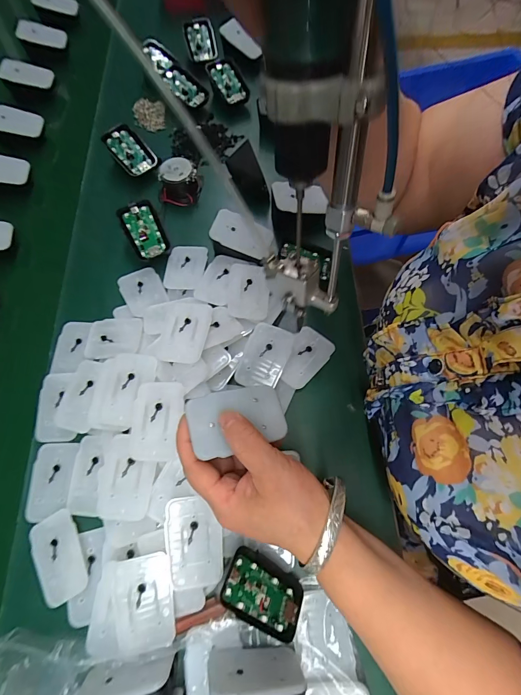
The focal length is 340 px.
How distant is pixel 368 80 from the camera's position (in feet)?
0.450

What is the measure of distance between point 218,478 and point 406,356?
0.162 meters

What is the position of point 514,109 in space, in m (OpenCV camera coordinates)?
(0.156, -0.146, 0.211)

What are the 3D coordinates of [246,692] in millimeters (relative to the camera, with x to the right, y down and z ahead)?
(-10, 237, 235)

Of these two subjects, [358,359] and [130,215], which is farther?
[130,215]

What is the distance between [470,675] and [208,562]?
18.6cm

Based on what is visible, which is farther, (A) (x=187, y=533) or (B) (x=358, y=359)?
(B) (x=358, y=359)

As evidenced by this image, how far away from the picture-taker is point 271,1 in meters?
0.129

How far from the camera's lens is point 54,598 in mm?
291

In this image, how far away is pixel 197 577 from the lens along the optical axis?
281mm

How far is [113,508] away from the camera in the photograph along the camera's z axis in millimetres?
294

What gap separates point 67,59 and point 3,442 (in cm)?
67.9

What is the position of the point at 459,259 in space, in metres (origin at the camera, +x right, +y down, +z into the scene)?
(0.133, -0.059, 0.229)

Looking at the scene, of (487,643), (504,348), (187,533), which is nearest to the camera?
(504,348)

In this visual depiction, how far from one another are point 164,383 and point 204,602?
18.8 cm

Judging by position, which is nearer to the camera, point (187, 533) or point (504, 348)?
point (504, 348)

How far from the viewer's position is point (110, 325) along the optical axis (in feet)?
1.240

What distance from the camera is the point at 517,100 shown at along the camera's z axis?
21.1cm

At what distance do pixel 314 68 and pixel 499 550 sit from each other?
0.257 m

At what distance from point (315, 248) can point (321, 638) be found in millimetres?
371

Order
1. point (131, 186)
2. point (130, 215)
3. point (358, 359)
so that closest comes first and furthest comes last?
point (358, 359), point (130, 215), point (131, 186)

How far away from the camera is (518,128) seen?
0.210 m

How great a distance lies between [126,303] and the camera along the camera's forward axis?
0.396 metres
